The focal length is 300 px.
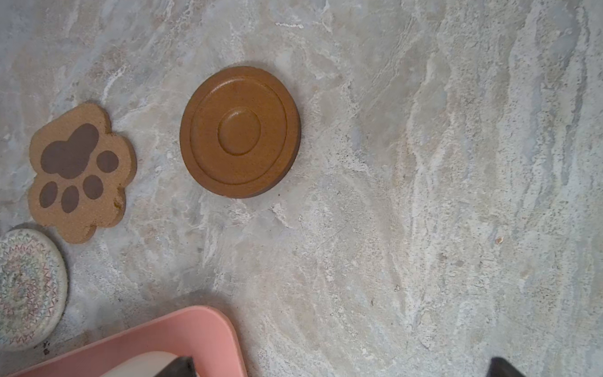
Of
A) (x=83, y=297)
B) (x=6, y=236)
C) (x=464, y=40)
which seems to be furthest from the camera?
(x=6, y=236)

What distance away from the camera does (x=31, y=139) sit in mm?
348

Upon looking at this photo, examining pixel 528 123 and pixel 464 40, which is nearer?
pixel 528 123

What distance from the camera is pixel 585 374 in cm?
18.7

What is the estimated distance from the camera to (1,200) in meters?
0.348

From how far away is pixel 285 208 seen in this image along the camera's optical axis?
10.45 inches

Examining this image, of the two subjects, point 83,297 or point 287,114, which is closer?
point 287,114

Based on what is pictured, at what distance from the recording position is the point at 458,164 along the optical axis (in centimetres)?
23.1

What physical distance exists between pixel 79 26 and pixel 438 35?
0.361m

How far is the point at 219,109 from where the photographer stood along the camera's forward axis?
0.938 feet

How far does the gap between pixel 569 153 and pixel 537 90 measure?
0.170 feet

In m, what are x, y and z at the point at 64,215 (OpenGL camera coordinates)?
(-0.224, -0.025, -0.316)

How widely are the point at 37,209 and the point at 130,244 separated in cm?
10.6

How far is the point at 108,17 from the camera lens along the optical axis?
344 millimetres

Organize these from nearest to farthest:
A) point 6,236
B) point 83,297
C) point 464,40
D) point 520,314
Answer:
point 520,314, point 464,40, point 83,297, point 6,236

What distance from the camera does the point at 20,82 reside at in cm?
36.3

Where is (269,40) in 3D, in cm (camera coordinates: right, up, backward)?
(-2.7, 12.7, -29.3)

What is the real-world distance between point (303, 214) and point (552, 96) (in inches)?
8.53

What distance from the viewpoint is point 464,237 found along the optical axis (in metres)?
0.222

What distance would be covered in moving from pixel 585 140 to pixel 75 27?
48.7 cm

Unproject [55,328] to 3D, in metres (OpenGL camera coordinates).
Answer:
(-0.228, -0.124, -0.304)

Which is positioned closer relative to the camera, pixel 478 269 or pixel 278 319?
pixel 478 269

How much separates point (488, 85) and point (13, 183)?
1.527 feet
